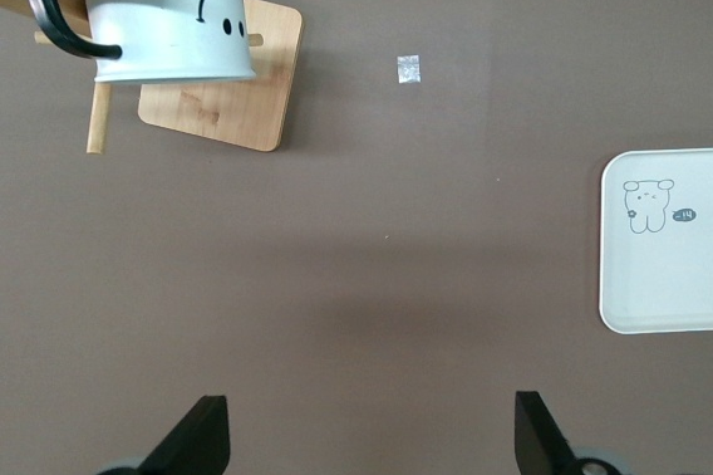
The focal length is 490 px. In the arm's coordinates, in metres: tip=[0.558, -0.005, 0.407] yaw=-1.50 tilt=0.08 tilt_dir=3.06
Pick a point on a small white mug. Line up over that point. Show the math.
Small white mug: pixel (166, 20)
Where the gripper would land: (401, 213)
Gap right in the image ≈ -0.110 m
Gap up in the image ≈ 0.150 m
Image right, in the arm's axes = (cos(yaw), sin(yaw)) = (cos(-1.50), sin(-1.50)) = (0.071, -0.997)
Image up, in the arm's axes = (-sin(yaw), cos(yaw)) = (0.997, 0.071)
Move = gap right × image right + gap up × image up = -0.110 × (0.071, -0.997) + 0.150 × (0.997, 0.071) = (0.142, 0.120) m
Goal = tip + move = (0.558, -0.005) + (0.142, 0.120) = (0.700, 0.115) m
Length of the move = √(0.142² + 0.120²) = 0.186 m
Already lined up (within 0.02 m)? 0.186 ≥ 0.02, so no
